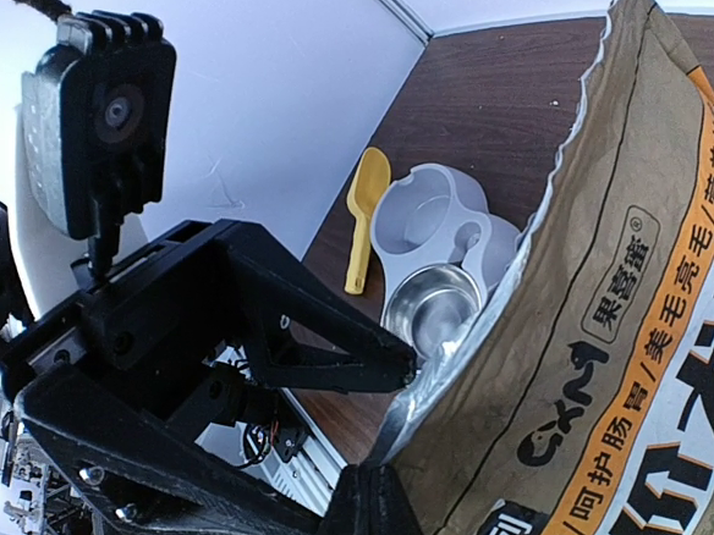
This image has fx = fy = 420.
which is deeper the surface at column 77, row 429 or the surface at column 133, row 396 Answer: surface at column 133, row 396
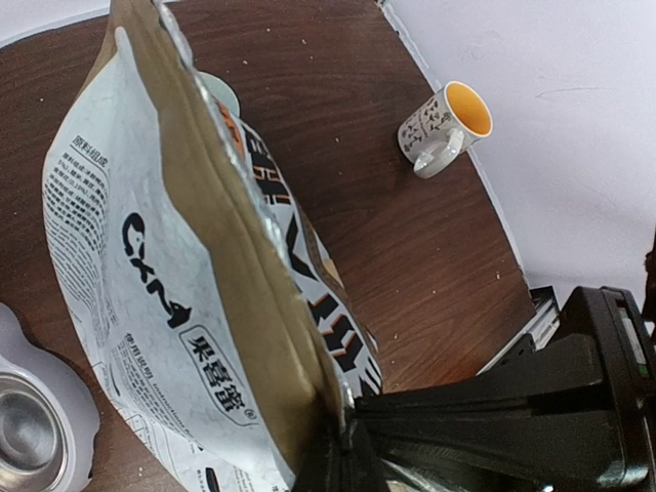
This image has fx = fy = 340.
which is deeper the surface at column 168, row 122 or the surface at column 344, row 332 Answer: surface at column 344, row 332
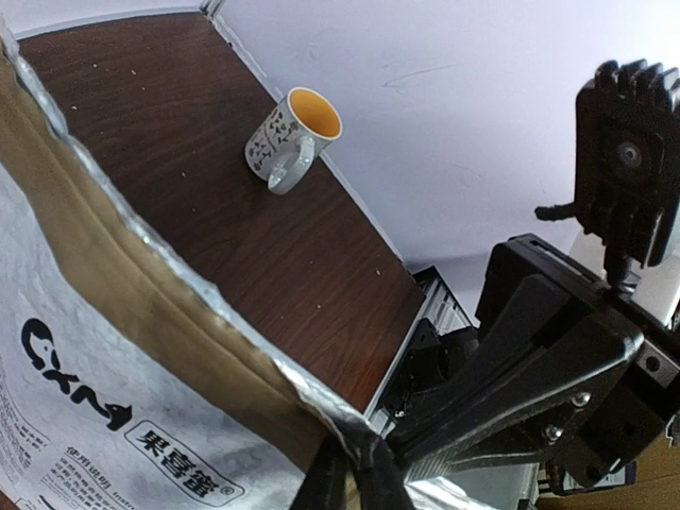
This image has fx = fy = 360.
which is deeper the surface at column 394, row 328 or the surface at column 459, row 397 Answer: surface at column 394, row 328
